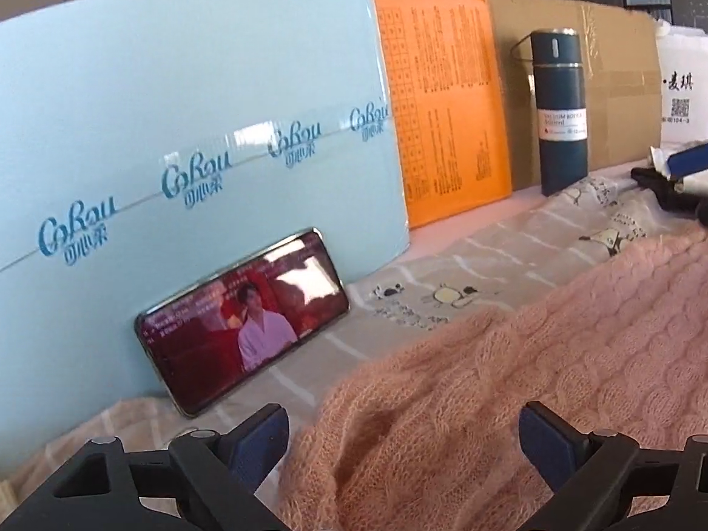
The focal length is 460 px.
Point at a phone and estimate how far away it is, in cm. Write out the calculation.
Pixel: (227, 327)
Edges: (220, 271), (272, 363)
Size in pixels = sqrt((272 - 220)**2 + (363 - 271)**2) = 106 px
Real size ~ 7.3 cm
Distance = focal length * real size / size in pixels = 460 * 7.3 / 106 = 31.7 cm
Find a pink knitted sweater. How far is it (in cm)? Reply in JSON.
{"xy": [648, 346], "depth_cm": 22.6}
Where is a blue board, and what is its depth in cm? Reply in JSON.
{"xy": [108, 149], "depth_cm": 21.5}
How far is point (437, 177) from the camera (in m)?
0.520
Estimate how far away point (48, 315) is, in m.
0.203
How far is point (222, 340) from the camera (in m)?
0.285
